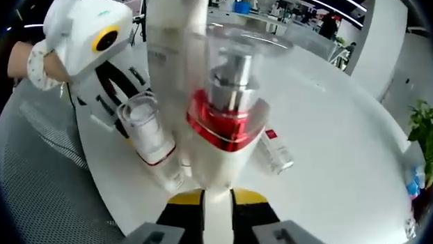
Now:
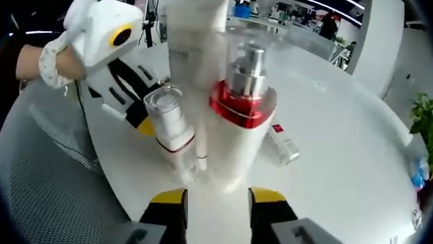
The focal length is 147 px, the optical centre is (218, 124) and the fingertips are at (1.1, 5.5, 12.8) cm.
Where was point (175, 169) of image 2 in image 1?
[158, 179]
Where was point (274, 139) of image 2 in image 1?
[266, 146]
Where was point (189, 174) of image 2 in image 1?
[173, 183]
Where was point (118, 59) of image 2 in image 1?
[107, 62]
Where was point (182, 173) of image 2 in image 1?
[165, 183]
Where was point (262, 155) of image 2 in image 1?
[253, 162]
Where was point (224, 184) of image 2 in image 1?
[211, 194]
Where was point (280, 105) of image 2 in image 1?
[277, 107]
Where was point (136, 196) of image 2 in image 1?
[123, 201]
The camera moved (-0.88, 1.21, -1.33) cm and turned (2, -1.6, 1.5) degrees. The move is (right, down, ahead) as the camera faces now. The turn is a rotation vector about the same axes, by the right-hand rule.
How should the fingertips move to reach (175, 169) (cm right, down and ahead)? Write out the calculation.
Match in image 1: (158, 179)
Lens distortion: too large to triangulate
Depth ≈ 13.5 cm
Right of the camera ≈ -4.2 cm
Down from the camera ≈ 4.4 cm
Offset = (right, down, depth) − fingertips = (-4.2, 4.4, 13.5) − (1.1, 5.5, 12.8) = (-5.3, -1.1, 0.7) cm
Between the fingers? no
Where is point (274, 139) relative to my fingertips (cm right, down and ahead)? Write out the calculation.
Match in image 1: (266, 146)
Lens distortion: small
Corrected for the turn = (266, 146) rotated by (-2, 1.6, -1.5) degrees = (272, 150)
Shift in y = 150 − 139 = 11 px
Pixels from centre = 150 − 124 = 26 px
Depth = (focal length × move down − pixels from centre × move ahead) / shift = (147 × 1.21 − 26 × (-1.33)) / 11 = (177.87 − (-34.58)) / 11 = 212.45 / 11 = 19.3 cm
Right of the camera ≈ 7.8 cm
Down from the camera ≈ 2.2 cm
Offset = (right, down, depth) − fingertips = (7.8, 2.2, 19.3) − (1.1, 5.5, 12.8) = (6.7, -3.3, 6.5) cm
Between the fingers? no
